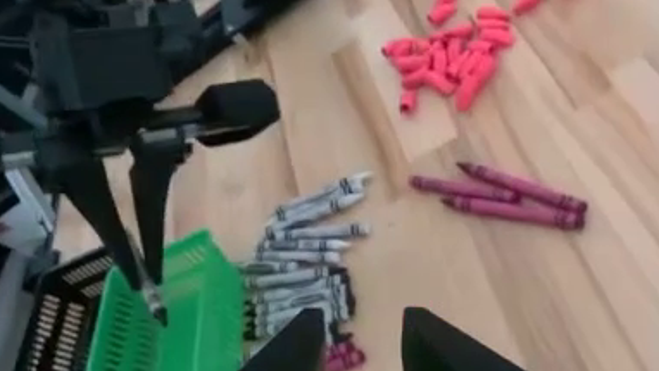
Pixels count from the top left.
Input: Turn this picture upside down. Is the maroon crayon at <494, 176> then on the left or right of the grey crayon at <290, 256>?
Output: Left.
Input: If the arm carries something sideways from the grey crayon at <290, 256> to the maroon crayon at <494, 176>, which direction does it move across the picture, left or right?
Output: Right.
